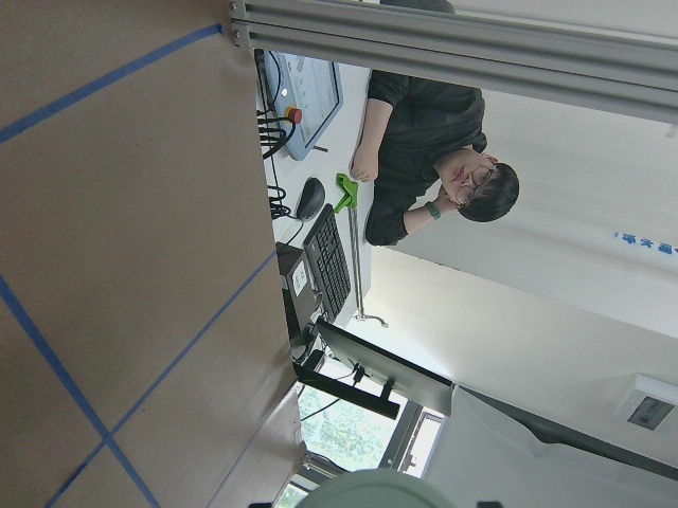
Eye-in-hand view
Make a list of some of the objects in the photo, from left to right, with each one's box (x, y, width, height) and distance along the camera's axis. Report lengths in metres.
1. aluminum profile beam: [231, 0, 447, 124]; 0.443 m
2. black box: [276, 242, 41, 104]; 1.150 m
3. black computer mouse: [296, 177, 29, 44]; 1.144 m
4. black keyboard: [303, 204, 48, 118]; 1.321 m
5. black computer monitor: [316, 319, 137, 97]; 1.130 m
6. green plastic clamp: [334, 173, 24, 41]; 1.358 m

